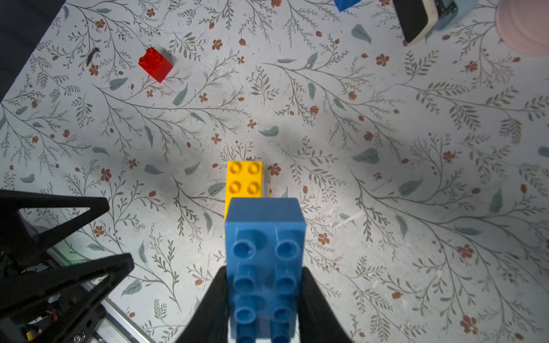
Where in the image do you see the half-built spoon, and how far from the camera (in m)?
(244, 178), 0.158 m

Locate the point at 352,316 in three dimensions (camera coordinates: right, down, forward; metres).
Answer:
(0.105, 0.169, 0.234)

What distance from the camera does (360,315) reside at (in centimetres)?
23.3

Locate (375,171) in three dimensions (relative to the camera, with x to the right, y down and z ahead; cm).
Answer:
(14.2, 0.5, 24.9)

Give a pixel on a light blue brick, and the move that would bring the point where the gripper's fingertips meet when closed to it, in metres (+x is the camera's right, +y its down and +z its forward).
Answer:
(264, 237), offset (-0.001, -0.027, -0.025)

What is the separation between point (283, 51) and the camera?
0.28m

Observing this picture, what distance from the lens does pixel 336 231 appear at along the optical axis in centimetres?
24.6

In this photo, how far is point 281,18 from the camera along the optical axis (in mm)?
286

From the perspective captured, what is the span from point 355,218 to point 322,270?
0.07 metres

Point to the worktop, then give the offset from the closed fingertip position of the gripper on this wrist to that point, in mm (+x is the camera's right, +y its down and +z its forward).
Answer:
(387,178), offset (155, -38, 152)

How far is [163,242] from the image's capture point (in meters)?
0.27

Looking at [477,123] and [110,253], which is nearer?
[477,123]

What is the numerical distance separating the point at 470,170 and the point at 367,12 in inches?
9.37

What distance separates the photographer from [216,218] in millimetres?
264

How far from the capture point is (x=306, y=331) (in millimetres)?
71

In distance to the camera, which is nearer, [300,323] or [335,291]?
[300,323]

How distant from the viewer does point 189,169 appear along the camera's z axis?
0.905ft

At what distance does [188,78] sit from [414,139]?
0.33 meters

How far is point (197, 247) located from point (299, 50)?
0.974 ft

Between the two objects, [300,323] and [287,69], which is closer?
[300,323]
